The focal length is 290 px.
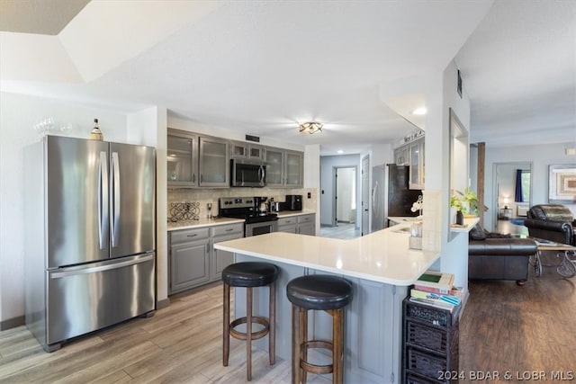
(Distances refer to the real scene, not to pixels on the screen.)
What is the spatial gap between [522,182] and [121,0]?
380 inches

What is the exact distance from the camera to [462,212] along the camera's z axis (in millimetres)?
3029

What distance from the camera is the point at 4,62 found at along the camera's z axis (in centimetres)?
235

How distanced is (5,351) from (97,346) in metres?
0.73

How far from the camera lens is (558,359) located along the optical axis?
2346mm

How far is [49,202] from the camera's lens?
2.42m

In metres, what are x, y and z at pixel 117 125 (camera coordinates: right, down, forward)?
(-2.09, -0.82, 3.58)

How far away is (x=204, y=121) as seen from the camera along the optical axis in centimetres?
409

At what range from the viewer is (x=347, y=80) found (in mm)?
2490

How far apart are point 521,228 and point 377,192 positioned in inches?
160

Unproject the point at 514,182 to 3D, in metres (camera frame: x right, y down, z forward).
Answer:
(6.24, -0.27, 8.05)

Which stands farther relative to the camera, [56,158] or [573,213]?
[573,213]

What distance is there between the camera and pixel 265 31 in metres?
1.71

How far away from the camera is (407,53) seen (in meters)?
1.96

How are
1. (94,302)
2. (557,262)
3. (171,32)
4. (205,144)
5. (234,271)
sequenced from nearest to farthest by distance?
(171,32)
(234,271)
(94,302)
(205,144)
(557,262)

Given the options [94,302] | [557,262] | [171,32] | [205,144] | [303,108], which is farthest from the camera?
[557,262]

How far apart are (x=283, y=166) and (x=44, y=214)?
3897 millimetres

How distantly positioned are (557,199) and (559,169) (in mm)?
735

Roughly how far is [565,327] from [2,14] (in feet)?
17.6

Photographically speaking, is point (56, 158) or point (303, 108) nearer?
point (56, 158)

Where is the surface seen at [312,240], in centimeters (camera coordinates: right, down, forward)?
(23, 44, 266)

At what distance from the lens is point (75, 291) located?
2564mm
